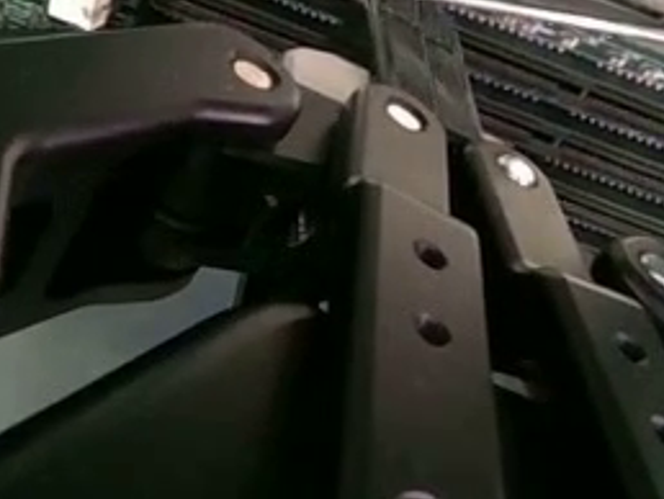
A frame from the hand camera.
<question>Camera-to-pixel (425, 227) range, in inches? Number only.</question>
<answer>3.9</answer>
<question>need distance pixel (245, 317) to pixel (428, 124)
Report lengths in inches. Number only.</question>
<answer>1.7</answer>
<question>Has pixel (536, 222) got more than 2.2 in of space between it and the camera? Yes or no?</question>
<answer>yes</answer>
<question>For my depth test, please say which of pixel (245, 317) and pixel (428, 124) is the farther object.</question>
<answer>pixel (428, 124)</answer>
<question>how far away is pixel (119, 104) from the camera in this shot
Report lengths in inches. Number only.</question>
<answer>3.8</answer>
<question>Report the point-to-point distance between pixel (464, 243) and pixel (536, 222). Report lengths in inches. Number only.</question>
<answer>0.8</answer>
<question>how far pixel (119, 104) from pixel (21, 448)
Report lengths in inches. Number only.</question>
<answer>1.5</answer>
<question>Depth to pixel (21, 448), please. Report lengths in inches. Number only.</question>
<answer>2.7</answer>
